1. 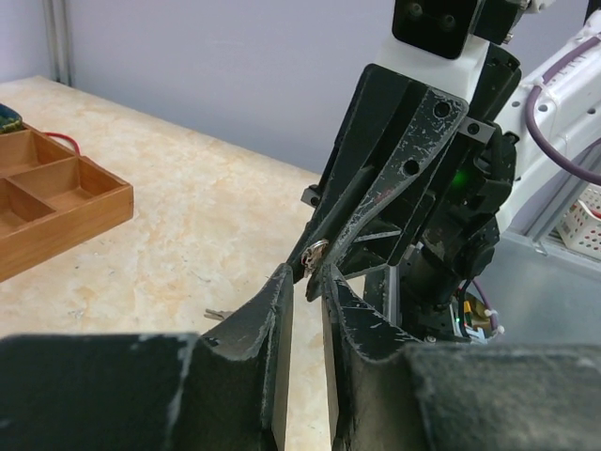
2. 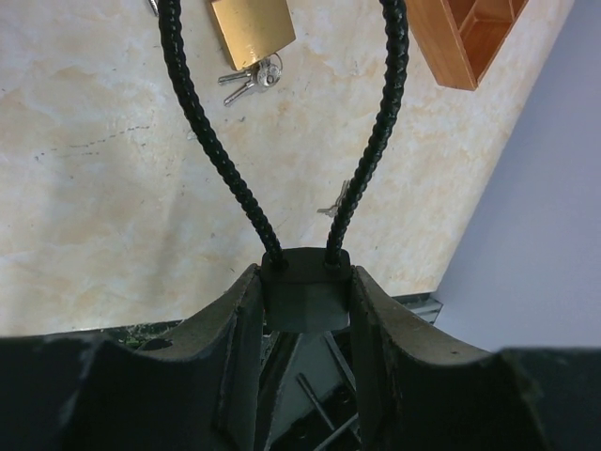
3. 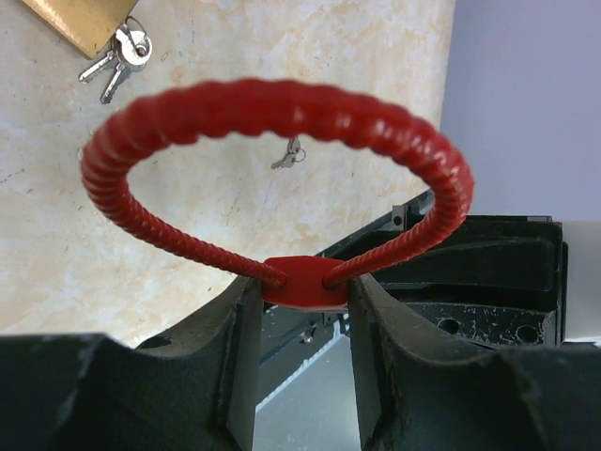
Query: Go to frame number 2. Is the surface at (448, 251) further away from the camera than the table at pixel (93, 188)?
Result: Yes
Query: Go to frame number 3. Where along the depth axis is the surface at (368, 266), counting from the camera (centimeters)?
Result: 10.7 cm
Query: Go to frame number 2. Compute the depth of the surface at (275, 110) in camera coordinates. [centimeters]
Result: 30.7 cm
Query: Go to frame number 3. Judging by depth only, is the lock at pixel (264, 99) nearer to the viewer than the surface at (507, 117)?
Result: Yes
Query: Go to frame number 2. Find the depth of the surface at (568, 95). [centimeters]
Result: 64.1 cm
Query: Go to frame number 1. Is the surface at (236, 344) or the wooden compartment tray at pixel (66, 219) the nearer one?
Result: The surface at (236, 344)
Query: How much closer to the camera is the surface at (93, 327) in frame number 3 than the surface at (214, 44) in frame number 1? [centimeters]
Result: 40.9 cm
